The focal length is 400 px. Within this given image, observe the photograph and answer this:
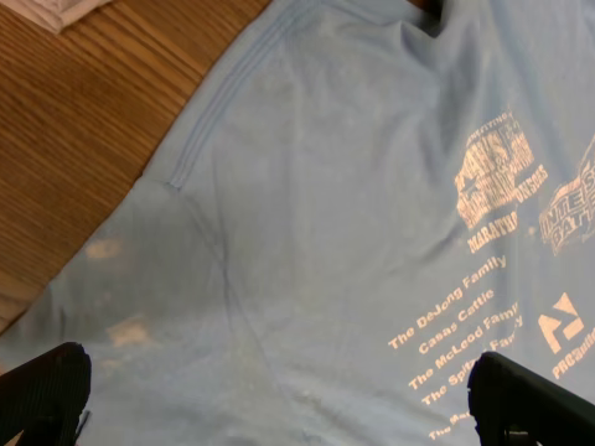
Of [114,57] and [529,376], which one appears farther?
[114,57]

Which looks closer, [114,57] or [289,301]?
[114,57]

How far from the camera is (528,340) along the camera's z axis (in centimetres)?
32.9

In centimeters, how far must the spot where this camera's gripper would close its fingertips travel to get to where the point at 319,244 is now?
17.0

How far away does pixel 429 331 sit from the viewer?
0.981 ft

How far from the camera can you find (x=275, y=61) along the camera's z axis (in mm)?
244

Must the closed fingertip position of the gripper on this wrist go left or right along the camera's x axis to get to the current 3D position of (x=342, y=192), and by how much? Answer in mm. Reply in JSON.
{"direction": "right", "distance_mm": 34}

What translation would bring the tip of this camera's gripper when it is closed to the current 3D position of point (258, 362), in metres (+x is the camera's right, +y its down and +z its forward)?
(-0.021, 0.058, 0.170)

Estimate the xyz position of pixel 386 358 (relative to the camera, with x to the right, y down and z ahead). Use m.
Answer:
(0.064, 0.098, 0.292)

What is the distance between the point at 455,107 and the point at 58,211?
0.263 metres

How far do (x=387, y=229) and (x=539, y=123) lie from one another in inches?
5.88

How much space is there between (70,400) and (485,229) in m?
0.289

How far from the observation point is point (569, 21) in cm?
30.4

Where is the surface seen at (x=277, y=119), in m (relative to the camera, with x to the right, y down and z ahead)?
(-0.013, -0.063, 0.246)

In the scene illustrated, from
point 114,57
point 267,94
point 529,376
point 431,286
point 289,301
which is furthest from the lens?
point 431,286

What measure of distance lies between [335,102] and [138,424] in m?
0.239

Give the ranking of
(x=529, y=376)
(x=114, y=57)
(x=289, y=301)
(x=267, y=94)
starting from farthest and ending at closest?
(x=289, y=301)
(x=267, y=94)
(x=114, y=57)
(x=529, y=376)

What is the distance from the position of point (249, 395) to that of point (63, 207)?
0.166 m

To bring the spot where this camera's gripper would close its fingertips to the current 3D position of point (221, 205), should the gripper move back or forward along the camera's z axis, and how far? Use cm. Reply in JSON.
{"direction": "forward", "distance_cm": 14.7}

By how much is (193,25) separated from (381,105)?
12.6 cm

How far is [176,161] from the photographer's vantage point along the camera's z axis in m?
0.234

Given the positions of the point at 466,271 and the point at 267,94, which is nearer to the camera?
the point at 267,94

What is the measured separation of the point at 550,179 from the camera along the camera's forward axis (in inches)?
12.49

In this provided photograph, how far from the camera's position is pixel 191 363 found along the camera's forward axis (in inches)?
9.94

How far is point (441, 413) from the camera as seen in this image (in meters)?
0.310

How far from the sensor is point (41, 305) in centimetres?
22.3

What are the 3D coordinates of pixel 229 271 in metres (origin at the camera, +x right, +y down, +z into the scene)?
(-0.042, 0.031, 0.250)
